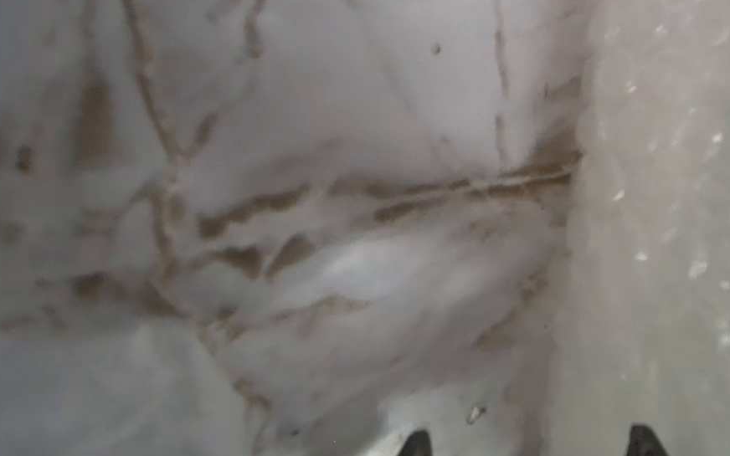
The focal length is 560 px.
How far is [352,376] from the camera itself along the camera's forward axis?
0.108 m

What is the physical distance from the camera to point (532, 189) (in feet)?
0.371

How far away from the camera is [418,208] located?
10.6 centimetres

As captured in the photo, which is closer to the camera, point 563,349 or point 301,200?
point 301,200

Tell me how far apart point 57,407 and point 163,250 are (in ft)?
0.074

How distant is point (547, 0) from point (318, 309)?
0.232ft

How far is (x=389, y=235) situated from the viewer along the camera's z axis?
4.16 inches

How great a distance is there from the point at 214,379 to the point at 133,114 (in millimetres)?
39

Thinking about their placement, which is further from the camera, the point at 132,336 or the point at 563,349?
the point at 563,349

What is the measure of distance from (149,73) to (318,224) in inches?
1.28

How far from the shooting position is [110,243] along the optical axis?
94 mm

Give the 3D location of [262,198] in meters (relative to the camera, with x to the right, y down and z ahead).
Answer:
(-0.015, -0.005, 0.098)

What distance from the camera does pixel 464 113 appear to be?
0.106 meters

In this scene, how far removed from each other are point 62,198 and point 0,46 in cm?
2.0

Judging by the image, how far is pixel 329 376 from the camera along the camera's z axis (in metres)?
0.107

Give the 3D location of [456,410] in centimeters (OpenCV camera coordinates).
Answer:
(1.9, 3.3, 11.6)

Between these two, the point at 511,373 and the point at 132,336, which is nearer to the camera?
the point at 132,336

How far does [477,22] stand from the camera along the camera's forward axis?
0.338 ft

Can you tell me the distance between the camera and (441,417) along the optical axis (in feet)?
0.379

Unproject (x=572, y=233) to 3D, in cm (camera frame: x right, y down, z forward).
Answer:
(4.5, 0.2, 11.7)

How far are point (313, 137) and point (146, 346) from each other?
37 mm
